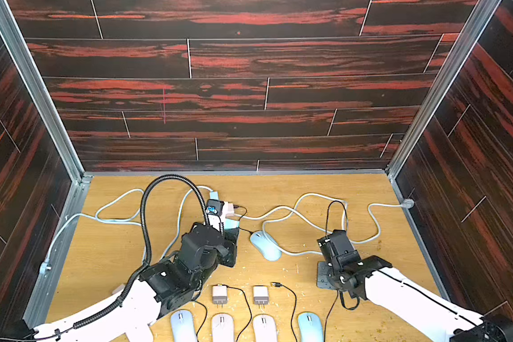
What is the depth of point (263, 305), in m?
0.90
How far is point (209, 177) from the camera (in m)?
1.22
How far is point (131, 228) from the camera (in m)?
1.09
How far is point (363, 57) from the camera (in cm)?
90.6
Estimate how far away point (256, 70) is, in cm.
93.0
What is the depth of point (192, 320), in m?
0.86
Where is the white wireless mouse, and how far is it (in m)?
(140, 337), 0.843 m
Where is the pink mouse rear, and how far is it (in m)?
(265, 331), 0.843 m
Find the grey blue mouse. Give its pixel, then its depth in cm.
(312, 340), 83.4 cm
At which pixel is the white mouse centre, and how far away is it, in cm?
(182, 321), 84.8 cm
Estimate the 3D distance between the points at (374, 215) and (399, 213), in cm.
10.3
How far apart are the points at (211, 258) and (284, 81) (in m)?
0.63
